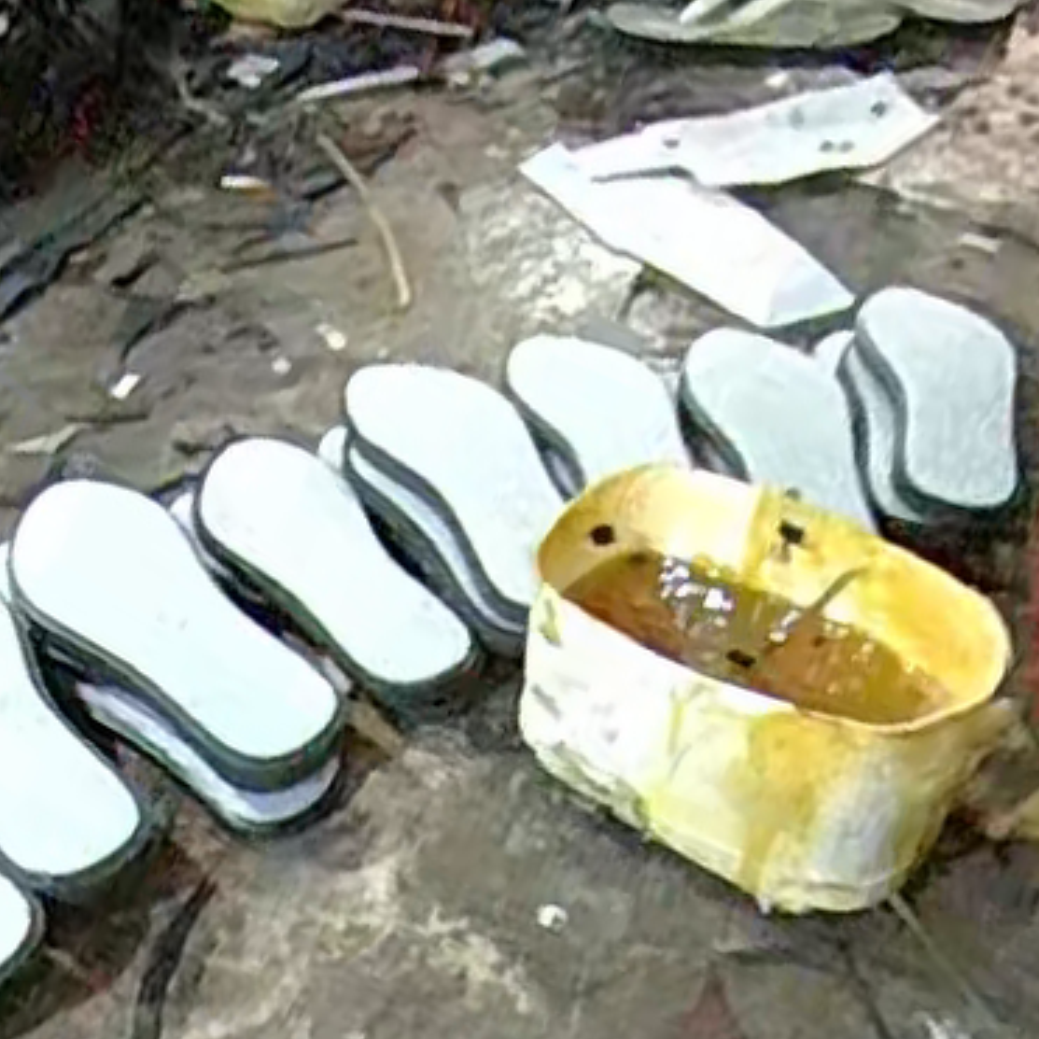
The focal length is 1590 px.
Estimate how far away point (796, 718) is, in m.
0.669
